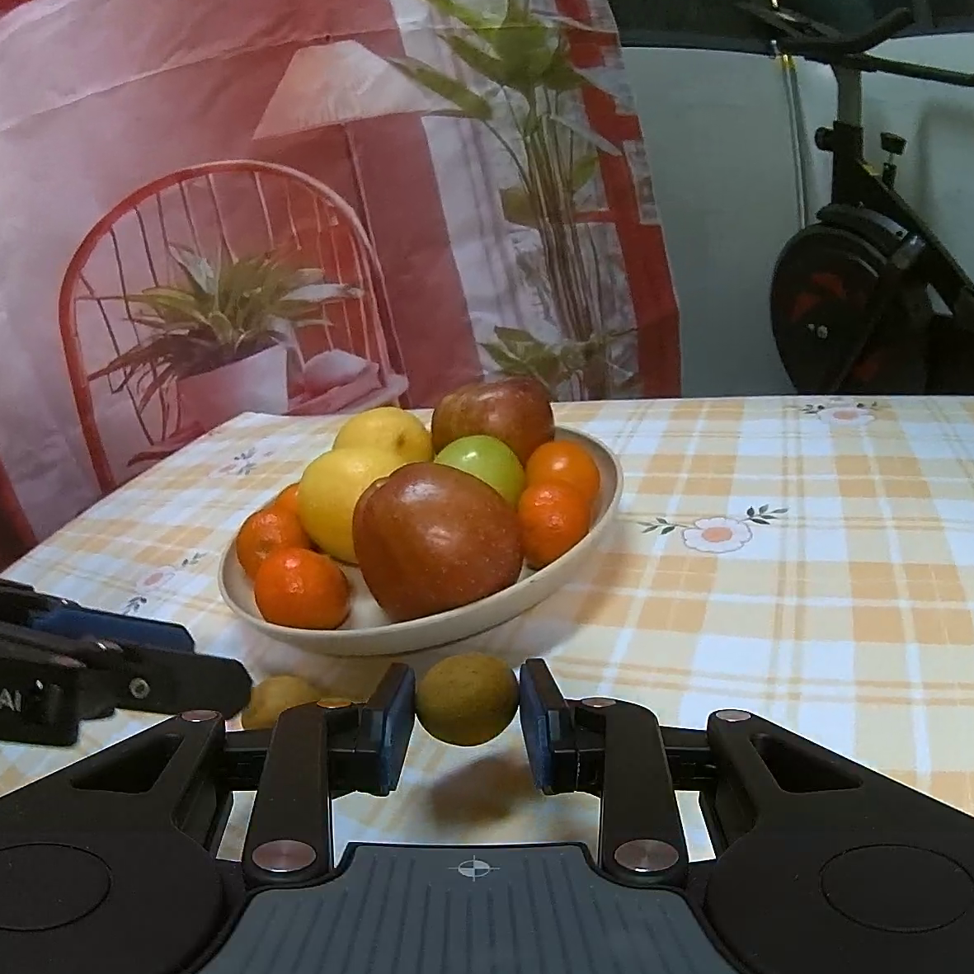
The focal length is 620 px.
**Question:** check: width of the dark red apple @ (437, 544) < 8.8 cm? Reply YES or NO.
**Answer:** YES

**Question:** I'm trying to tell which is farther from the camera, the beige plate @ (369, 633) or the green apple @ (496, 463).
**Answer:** It would be the green apple.

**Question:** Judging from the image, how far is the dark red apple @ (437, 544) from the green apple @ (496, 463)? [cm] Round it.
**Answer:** Straight line: 8 cm.

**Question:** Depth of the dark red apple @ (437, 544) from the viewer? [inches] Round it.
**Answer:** Estimated at 8 in.

